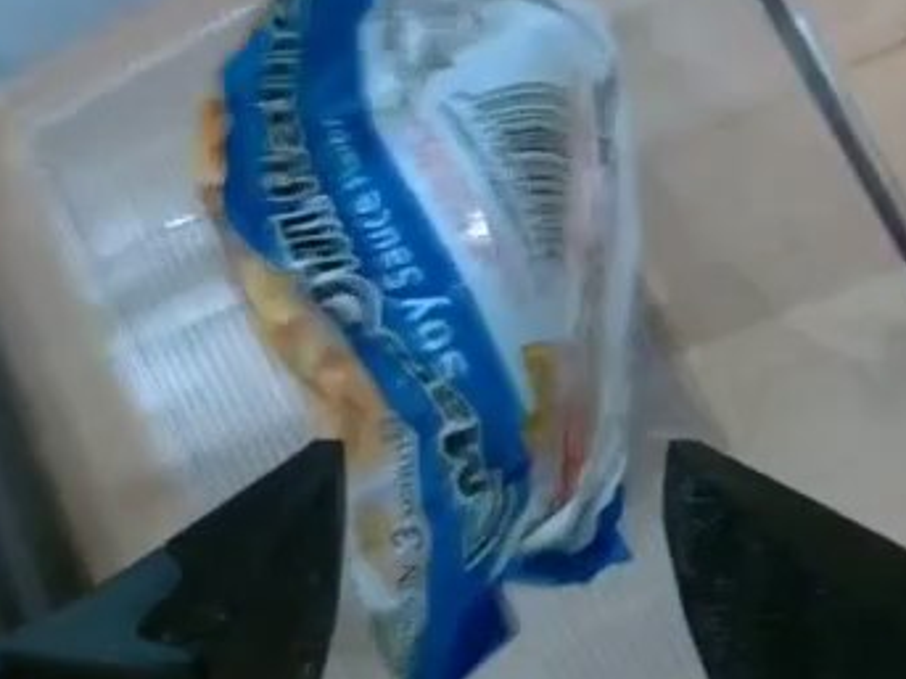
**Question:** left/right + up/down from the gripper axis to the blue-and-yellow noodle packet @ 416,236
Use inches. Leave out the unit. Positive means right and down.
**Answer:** (-0.4, -1.1)

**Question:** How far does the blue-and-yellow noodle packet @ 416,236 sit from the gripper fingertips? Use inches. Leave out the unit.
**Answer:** 1.3

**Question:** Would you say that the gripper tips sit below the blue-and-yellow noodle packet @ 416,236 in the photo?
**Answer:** yes

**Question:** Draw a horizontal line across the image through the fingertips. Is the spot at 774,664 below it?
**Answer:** yes

